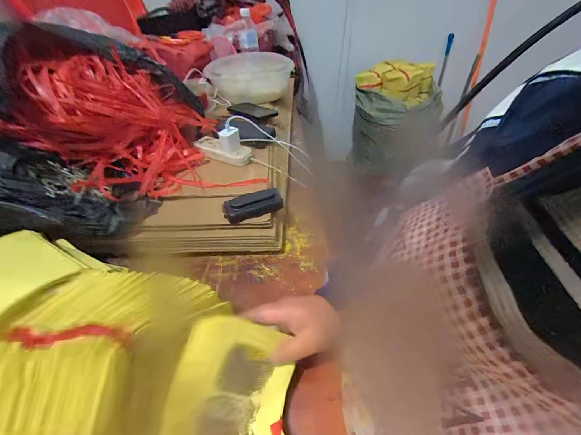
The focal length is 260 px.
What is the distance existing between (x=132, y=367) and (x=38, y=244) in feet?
0.902

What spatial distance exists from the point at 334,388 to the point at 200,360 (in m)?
0.178

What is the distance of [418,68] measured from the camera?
1.475 m

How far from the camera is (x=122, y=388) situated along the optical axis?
250 millimetres

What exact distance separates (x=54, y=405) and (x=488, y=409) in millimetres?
339

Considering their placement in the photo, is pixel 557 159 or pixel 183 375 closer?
pixel 557 159

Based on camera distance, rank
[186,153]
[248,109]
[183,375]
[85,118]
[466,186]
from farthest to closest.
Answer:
[248,109]
[186,153]
[85,118]
[183,375]
[466,186]

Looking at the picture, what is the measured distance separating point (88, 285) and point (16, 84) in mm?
359

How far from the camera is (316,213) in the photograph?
1.887ft

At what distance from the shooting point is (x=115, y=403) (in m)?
0.242

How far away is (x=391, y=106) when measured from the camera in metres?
1.351

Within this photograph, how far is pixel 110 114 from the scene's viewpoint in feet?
1.600

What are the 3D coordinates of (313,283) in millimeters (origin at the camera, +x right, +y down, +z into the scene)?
(40, 115, 458)

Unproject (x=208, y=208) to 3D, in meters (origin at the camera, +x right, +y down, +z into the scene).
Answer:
(-0.155, -0.018, 0.498)

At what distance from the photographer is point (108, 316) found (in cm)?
29.6

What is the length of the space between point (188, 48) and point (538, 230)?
1106 mm

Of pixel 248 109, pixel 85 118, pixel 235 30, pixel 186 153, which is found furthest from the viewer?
pixel 235 30

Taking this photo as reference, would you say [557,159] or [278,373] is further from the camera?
[278,373]

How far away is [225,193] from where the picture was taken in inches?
20.65

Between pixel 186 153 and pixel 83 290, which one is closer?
pixel 83 290

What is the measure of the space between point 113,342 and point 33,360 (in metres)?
0.085

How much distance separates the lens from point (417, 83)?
1473 millimetres

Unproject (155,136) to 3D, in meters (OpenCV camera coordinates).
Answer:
(-0.276, -0.165, 0.538)
